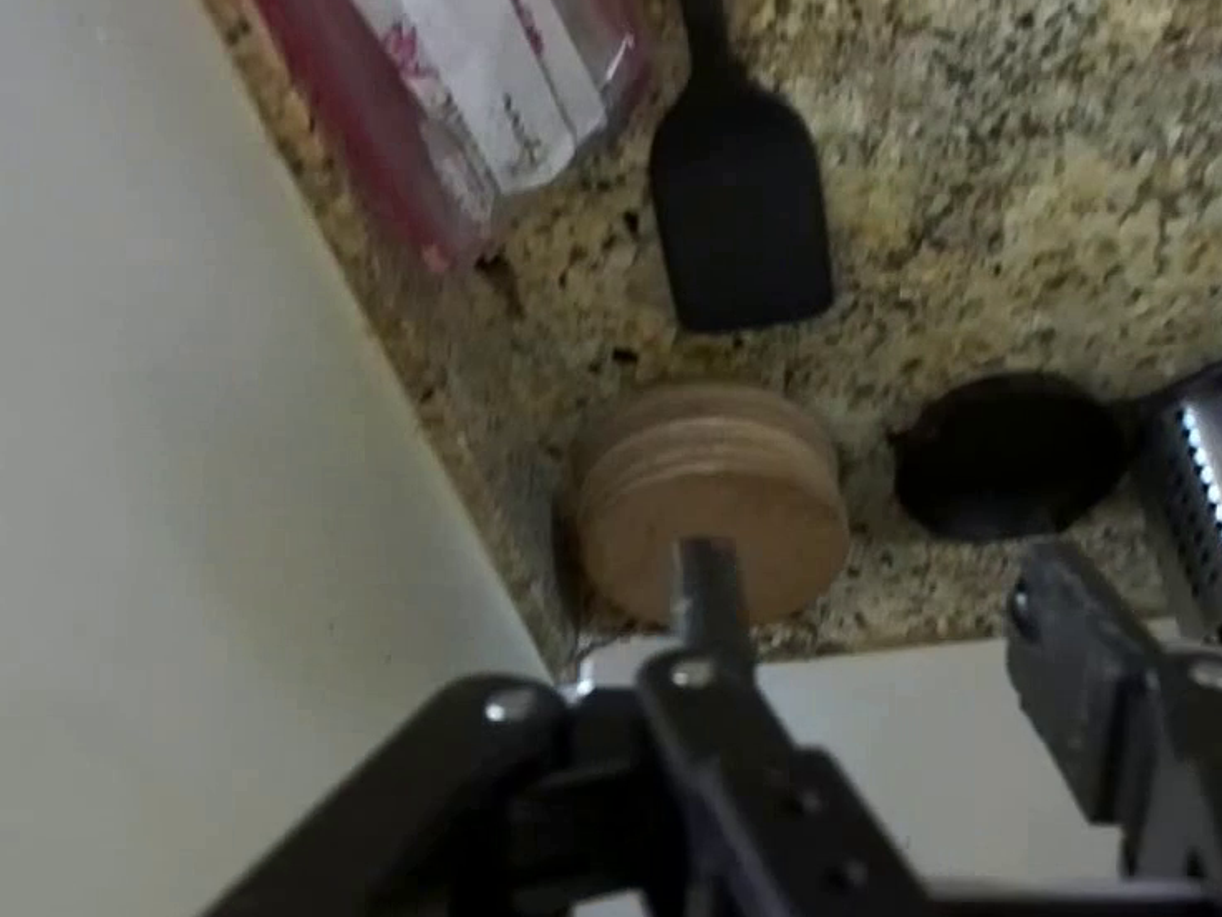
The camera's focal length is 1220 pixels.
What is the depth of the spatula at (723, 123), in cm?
66.1
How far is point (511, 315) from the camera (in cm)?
76.7
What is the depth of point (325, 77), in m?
0.537
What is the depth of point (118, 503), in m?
0.402
